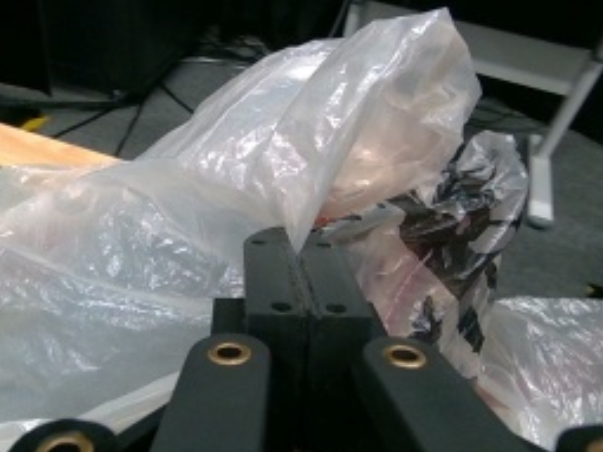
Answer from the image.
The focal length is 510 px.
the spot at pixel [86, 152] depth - 61 cm
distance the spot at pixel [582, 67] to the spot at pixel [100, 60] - 151 cm
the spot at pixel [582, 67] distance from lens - 167 cm
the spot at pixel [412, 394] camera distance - 6 cm
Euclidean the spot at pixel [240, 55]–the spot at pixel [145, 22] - 58 cm
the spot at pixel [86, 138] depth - 161 cm
